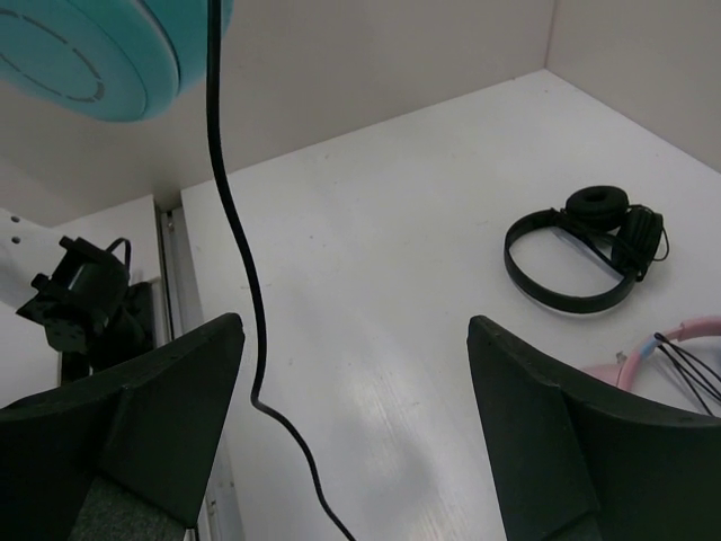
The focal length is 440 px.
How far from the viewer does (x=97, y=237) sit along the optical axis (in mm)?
648

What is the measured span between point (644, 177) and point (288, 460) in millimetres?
575

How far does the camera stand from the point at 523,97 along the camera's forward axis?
0.769 metres

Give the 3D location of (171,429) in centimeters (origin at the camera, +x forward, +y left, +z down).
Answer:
(9.7, 4.4, 3.6)

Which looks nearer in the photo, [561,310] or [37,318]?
[37,318]

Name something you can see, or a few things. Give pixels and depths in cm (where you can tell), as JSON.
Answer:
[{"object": "cable", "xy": [215, 169]}, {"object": "teal ear cup", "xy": [101, 52], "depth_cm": 13.1}]

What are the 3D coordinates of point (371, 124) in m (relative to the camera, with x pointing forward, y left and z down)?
(0.770, -0.001, -0.249)

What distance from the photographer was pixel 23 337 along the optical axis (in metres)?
0.545

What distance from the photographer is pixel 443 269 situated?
0.537 meters

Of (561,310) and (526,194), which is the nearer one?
(561,310)

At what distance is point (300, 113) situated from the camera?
70.7cm

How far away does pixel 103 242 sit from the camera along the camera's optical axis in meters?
0.639

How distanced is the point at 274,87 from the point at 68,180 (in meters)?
0.332

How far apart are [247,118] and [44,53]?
0.576 m

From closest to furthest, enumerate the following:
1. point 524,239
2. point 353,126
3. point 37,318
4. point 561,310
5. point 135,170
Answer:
1. point 37,318
2. point 561,310
3. point 524,239
4. point 135,170
5. point 353,126

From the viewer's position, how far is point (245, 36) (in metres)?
0.602

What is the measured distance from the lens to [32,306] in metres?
0.391

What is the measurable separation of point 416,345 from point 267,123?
43.8 centimetres
